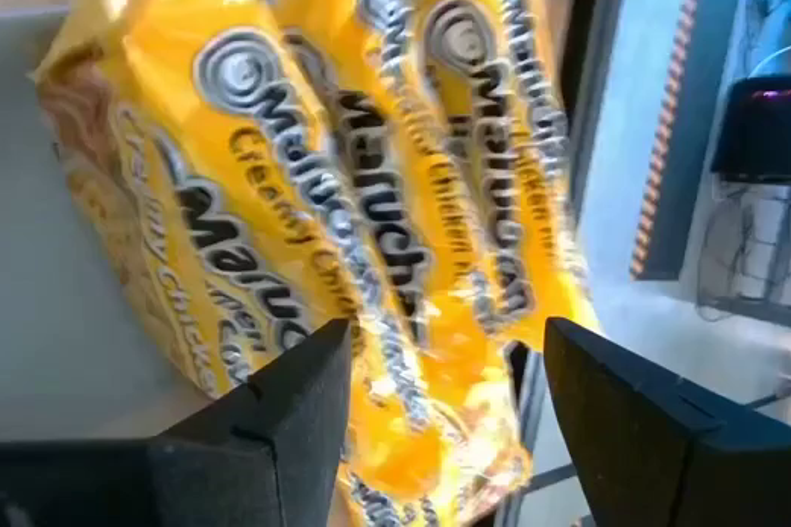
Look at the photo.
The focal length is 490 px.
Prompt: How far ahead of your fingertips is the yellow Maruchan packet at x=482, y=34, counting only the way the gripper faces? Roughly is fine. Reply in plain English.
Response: Counting only the direction the gripper points, the yellow Maruchan packet at x=482, y=34 is ahead of the jaw tips by 4 cm.

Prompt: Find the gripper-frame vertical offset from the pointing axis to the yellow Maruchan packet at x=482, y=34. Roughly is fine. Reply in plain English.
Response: The up/down offset of the yellow Maruchan packet at x=482, y=34 from the tool axis, in the gripper's own frame, is 6 cm up.

